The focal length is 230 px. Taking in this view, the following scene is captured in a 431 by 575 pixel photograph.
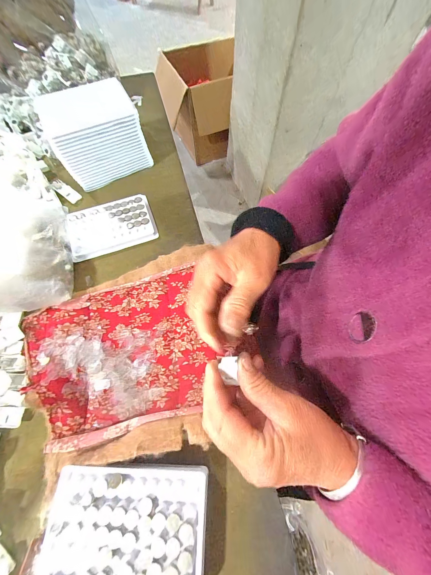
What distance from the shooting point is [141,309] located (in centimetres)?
30.4

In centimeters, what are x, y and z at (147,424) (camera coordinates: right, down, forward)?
(-6.8, 13.8, 23.2)

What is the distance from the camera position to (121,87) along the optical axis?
344mm

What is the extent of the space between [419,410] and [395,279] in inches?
3.89

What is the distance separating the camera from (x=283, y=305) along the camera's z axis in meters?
0.383

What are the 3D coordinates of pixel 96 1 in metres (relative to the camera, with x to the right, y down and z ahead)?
(-0.218, -0.524, 0.424)

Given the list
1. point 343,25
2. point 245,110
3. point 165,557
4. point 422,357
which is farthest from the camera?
point 245,110

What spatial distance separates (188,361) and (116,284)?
14.2cm

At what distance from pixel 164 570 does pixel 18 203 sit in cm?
50.0

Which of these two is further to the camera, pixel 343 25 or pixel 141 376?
pixel 343 25

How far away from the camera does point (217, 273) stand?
21.7 centimetres

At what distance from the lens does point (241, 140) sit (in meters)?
1.277

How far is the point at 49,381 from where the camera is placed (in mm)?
257

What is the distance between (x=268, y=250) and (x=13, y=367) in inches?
12.68

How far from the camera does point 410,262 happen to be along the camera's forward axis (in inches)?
7.02

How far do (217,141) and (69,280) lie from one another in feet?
4.908

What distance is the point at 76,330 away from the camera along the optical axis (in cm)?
29.2

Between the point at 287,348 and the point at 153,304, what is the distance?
0.204 meters

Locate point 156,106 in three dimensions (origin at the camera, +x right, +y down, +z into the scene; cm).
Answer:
(-12.8, -38.9, 49.8)

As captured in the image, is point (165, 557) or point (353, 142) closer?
point (165, 557)

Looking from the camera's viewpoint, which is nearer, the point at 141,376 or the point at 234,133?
the point at 141,376

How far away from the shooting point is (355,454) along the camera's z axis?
0.604 feet

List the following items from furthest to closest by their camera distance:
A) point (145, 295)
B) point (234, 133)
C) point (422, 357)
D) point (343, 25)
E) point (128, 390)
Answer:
point (234, 133) → point (343, 25) → point (145, 295) → point (128, 390) → point (422, 357)
